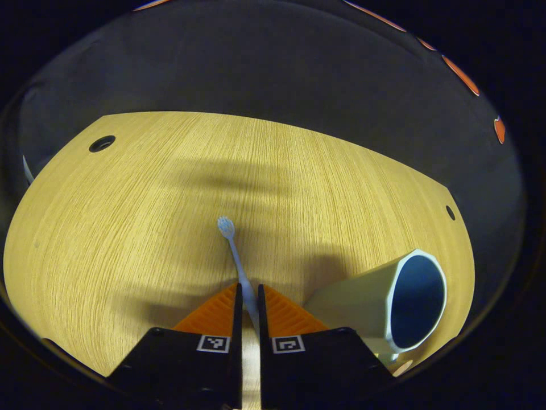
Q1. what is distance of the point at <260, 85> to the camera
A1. Along the camera's viewing axis, the point at <260, 85> is 27.4cm out.

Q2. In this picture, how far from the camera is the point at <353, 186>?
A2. The estimated depth of the point at <353, 186> from the camera is 27.9cm.

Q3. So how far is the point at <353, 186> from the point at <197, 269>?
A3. A string stretched from the point at <353, 186> to the point at <197, 269> would measure 26.1cm.

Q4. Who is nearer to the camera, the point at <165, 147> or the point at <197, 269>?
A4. Depth-wise, of the point at <165, 147> and the point at <197, 269>, the nearer is the point at <197, 269>.

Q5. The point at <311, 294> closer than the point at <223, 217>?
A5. yes

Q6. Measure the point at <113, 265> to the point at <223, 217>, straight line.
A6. Measured point to point, the point at <113, 265> and the point at <223, 217> are 13.5cm apart.

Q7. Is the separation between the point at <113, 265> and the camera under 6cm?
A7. no

